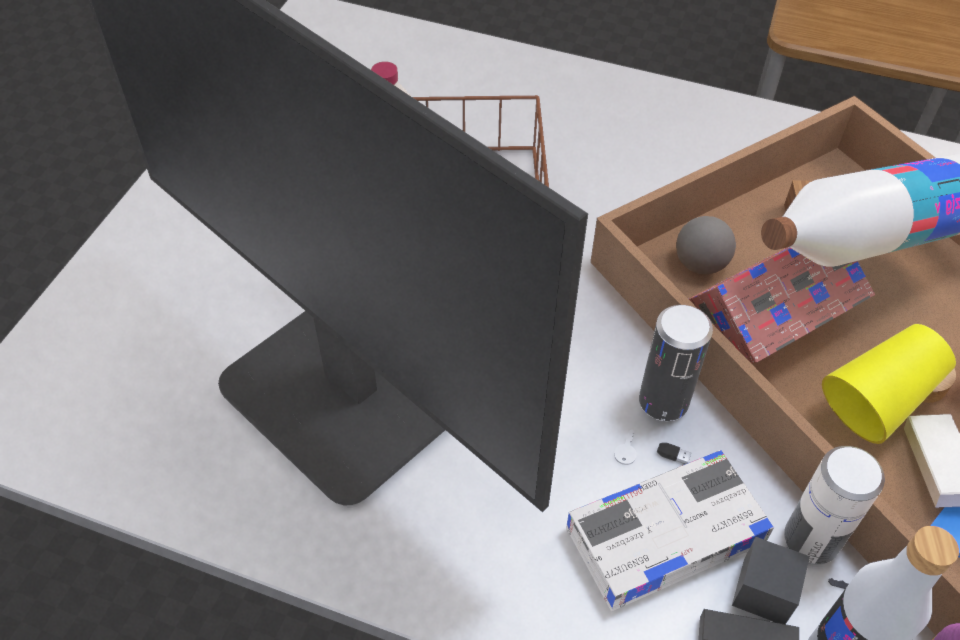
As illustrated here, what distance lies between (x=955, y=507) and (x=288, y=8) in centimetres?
110.9

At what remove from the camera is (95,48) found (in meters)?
2.562

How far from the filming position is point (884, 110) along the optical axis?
243.5 cm

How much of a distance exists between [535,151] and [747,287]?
37.6cm

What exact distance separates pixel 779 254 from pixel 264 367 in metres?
0.555

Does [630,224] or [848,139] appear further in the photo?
[848,139]

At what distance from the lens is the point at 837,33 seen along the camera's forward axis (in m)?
1.867

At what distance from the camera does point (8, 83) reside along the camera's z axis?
97.30 inches

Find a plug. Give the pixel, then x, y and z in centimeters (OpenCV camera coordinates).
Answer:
[673,452], at (19.5, 13.3, 99.0)

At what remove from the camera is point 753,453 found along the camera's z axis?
0.999 m

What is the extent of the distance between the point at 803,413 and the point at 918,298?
22.6 centimetres

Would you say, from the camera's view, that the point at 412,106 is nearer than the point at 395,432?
Yes

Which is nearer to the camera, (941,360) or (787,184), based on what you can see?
(941,360)

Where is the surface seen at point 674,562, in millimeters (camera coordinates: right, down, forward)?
(176, 219, 889)

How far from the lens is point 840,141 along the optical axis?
126.9cm

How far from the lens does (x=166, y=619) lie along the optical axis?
1626 mm

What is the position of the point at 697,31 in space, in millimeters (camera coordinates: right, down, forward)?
(581, -770, 2628)

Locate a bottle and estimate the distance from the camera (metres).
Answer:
(892, 592), 0.728 metres

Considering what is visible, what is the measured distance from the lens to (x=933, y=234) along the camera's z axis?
102.4 cm
